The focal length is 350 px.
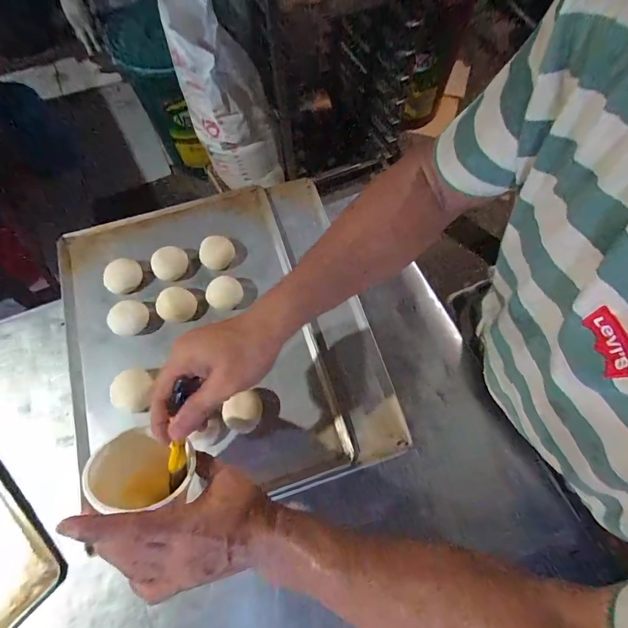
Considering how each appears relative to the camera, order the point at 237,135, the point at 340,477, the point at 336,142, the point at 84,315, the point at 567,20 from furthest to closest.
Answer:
the point at 336,142 > the point at 237,135 > the point at 84,315 > the point at 340,477 > the point at 567,20

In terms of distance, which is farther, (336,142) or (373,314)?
(336,142)

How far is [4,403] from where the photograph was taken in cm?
48.3

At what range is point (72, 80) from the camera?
205.3 cm

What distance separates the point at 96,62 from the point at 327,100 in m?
1.584

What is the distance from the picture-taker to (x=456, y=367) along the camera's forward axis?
0.485 m

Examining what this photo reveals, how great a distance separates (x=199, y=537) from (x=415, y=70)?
61.74 inches

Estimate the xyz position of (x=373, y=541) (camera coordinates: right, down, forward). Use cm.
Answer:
(5.2, 20.1, 31.3)

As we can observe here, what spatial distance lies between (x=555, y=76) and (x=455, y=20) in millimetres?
1359

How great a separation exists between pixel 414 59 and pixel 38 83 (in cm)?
214.0

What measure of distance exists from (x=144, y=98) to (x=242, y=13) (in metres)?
0.469

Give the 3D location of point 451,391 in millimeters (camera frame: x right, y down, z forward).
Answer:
(184, 103, 472)

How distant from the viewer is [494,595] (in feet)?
0.844

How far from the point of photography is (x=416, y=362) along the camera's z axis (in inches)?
19.48

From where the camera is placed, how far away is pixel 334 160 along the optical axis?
1.587m

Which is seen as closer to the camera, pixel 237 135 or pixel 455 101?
pixel 237 135

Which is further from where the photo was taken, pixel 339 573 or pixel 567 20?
pixel 339 573

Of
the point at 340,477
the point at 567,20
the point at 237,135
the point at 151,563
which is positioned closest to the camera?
the point at 567,20

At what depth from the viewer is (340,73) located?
4.138 feet

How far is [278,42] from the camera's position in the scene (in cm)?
104.8

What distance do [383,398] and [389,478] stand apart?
0.319 ft

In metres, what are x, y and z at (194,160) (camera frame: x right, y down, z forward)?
(-0.521, -0.672, 1.548)

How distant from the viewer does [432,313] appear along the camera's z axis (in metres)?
0.521
